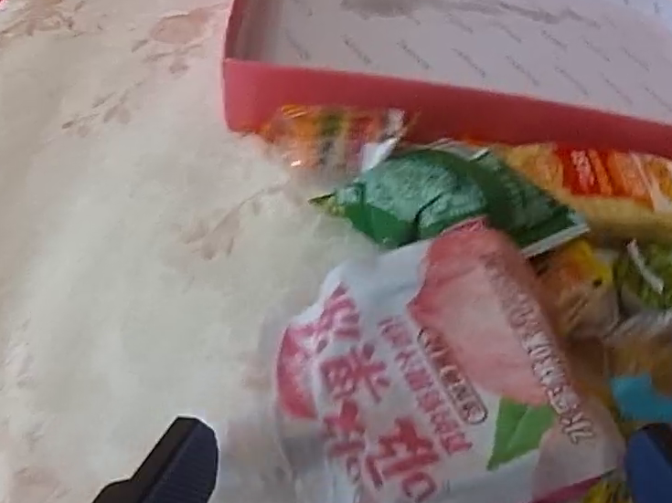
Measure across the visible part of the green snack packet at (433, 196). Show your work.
Actual span: about 7.0 cm
Edge pixels: (335, 191), (563, 204)
Span in pixels = sqrt((563 - 335)^2 + (204 - 191)^2) = 228 px
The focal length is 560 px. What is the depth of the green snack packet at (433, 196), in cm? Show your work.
Depth = focal length * actual span / span in pixels = 560 * 7.0 / 228 = 17.2 cm
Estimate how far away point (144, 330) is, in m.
0.148
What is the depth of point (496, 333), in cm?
12.6
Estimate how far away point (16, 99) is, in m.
0.185
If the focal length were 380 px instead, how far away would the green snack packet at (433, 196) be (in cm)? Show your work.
Depth = focal length * actual span / span in pixels = 380 * 7.0 / 228 = 11.7 cm
